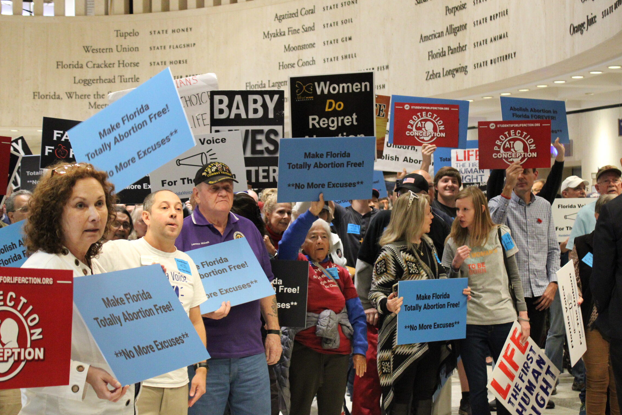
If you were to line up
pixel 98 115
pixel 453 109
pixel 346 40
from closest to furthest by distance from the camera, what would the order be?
pixel 98 115 → pixel 453 109 → pixel 346 40

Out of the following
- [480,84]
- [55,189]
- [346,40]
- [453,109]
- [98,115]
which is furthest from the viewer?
[346,40]

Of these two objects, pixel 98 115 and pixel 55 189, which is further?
pixel 98 115

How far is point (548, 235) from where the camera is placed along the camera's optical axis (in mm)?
4959

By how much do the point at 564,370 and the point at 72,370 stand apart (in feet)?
20.0

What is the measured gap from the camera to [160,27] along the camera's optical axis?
42.8 ft

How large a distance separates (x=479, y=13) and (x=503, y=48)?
687 millimetres

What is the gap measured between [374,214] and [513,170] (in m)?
1.62

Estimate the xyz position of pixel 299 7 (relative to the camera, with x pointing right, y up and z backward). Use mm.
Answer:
(-219, 3638, -11579)

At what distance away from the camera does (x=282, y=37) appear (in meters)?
11.8

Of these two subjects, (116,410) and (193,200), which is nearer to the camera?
(116,410)

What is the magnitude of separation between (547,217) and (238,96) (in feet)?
8.35

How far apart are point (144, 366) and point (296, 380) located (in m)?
2.02

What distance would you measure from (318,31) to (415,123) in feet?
20.5

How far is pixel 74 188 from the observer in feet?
6.75

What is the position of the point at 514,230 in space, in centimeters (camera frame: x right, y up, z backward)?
(157, -18, -491)

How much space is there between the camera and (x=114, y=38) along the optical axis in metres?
13.2

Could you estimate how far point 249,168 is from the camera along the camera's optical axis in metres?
4.53

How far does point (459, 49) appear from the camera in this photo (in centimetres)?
915

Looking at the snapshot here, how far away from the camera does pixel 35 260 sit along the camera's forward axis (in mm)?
1952

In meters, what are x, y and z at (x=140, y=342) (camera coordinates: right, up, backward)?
(-0.55, -0.43, -2.03)

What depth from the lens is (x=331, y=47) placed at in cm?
1117

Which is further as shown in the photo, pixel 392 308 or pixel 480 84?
pixel 480 84
